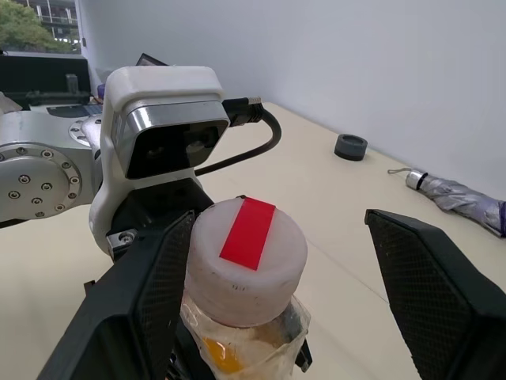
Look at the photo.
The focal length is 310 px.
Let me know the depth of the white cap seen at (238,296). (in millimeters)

97

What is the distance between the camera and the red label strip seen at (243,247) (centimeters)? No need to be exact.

10

